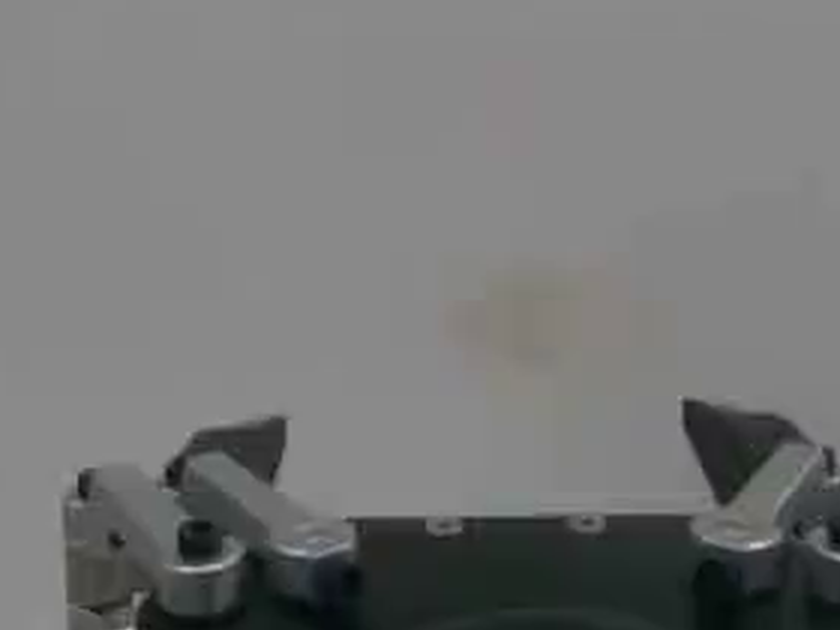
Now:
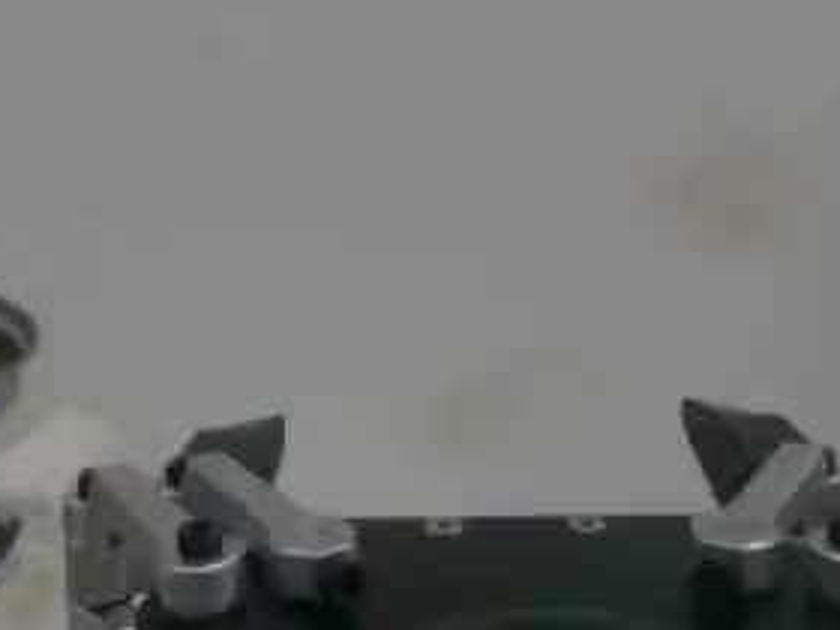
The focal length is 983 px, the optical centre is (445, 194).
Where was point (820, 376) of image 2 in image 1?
[607, 494]
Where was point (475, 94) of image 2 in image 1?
[259, 231]
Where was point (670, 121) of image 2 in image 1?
[451, 253]
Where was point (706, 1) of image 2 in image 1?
[482, 137]
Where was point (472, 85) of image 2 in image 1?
[256, 223]
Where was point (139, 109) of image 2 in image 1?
out of view
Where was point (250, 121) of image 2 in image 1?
[30, 264]
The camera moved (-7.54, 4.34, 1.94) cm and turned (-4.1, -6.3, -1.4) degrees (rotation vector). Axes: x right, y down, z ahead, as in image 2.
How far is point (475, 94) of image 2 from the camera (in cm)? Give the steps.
In image 1: (259, 231)
Lens distortion: small
With the camera's turn undone = (259, 231) rotated by (4.1, 6.3, 1.4) degrees = (369, 157)
Disparity in x = 369 - 475 = -106 px
Pixels from centre = 369 - 445 = -76 px
Depth = (focal length * move right - pixels from centre * move ahead) / disparity = (983 * (-7.54) - (-76) * 1.94) / (-106) = (-7411.82 - (-147.44)) / (-106) = -7264.38 / (-106) = 68.5 cm
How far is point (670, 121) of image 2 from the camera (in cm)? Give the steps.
In image 1: (451, 253)
Lens distortion: small
With the camera's turn undone = (451, 253) rotated by (4.1, 6.3, 1.4) degrees = (559, 184)
Disparity in x = 559 - 670 = -111 px
Pixels from centre = 559 - 445 = 114 px
Depth = (focal length * move right - pixels from centre * move ahead) / disparity = (983 * (-7.54) - 114 * 1.94) / (-111) = (-7411.82 - 221.16) / (-111) = -7632.98 / (-111) = 68.8 cm
